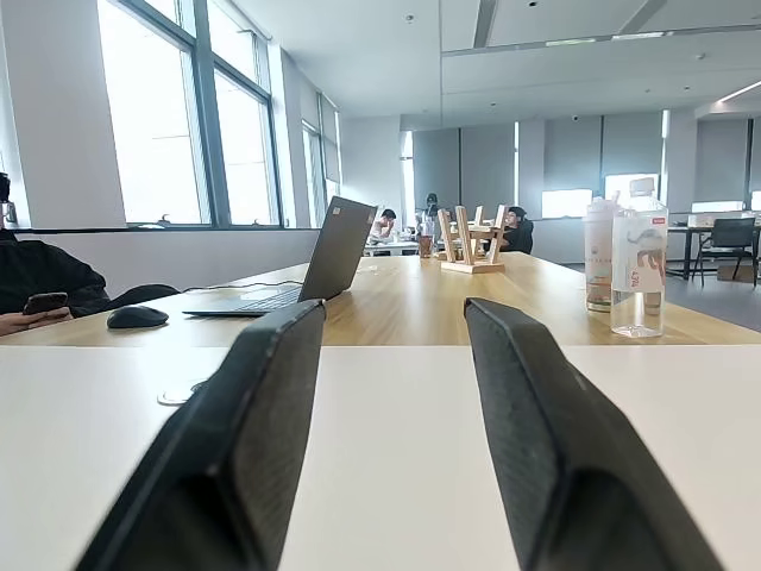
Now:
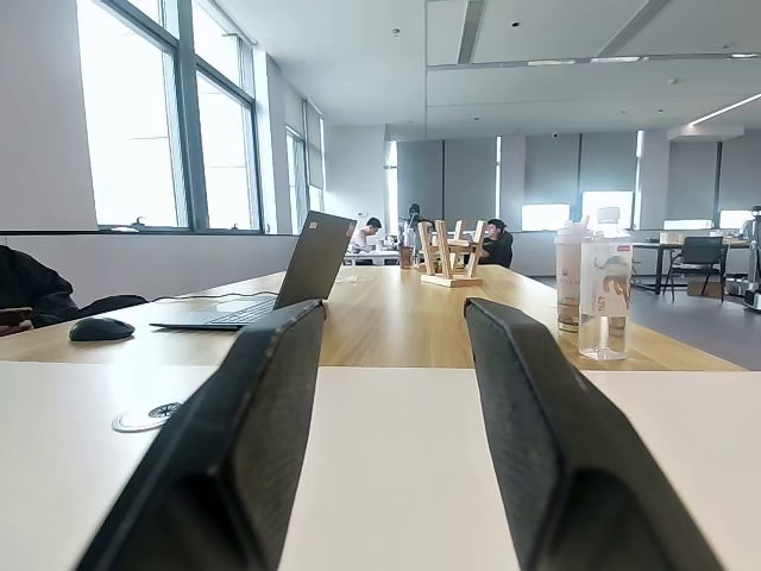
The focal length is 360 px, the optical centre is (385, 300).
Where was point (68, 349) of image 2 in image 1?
[106, 335]
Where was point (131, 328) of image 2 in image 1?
[165, 316]
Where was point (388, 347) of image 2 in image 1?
[412, 330]
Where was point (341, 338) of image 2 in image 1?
[366, 322]
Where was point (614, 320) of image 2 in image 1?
[649, 297]
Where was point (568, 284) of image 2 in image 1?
[598, 263]
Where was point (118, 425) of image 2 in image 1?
[162, 399]
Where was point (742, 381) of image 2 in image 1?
out of view
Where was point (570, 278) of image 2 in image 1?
[599, 257]
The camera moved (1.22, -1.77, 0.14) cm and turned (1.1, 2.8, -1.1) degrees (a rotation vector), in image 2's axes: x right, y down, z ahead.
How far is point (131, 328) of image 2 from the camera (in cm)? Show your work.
Match in image 1: (165, 316)
Lens distortion: small
Without the rotation = (165, 316) rotated by (-1.1, -2.8, 1.1) degrees = (140, 319)
Shift in x = 140 - 131 = 9 px, too small to triangulate
Depth ≈ 66.5 cm
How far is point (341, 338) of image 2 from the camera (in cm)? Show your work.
Match in image 1: (366, 322)
Lens distortion: small
Without the rotation = (366, 322) rotated by (-1.1, -2.8, 1.1) degrees = (348, 329)
Shift in y = 329 - 338 = -9 px, too small to triangulate
Depth ≈ 67.8 cm
